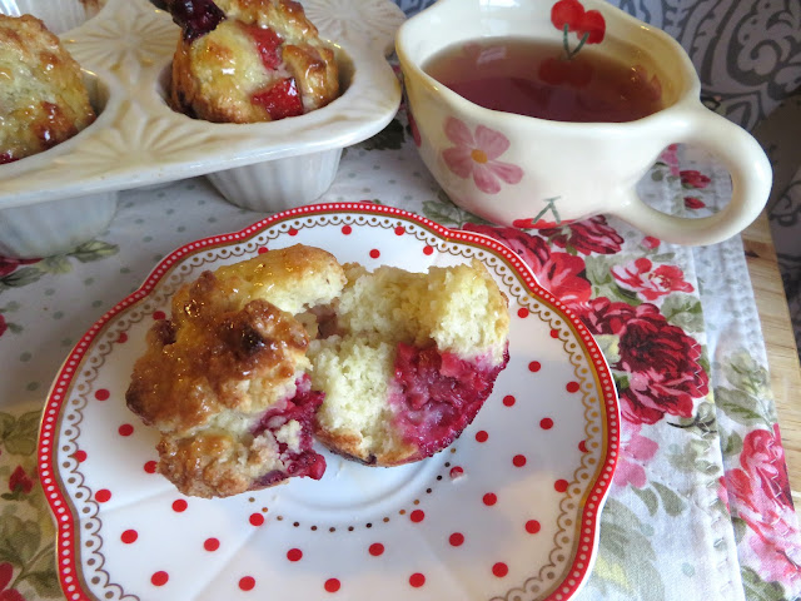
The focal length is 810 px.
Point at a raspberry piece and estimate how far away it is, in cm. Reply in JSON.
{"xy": [438, 395], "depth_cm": 23.1}
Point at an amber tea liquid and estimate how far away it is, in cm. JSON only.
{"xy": [546, 82], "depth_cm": 30.4}
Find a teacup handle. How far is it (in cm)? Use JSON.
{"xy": [740, 173], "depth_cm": 25.5}
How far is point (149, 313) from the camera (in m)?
0.257
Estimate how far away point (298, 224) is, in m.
0.280
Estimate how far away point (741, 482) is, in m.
0.249
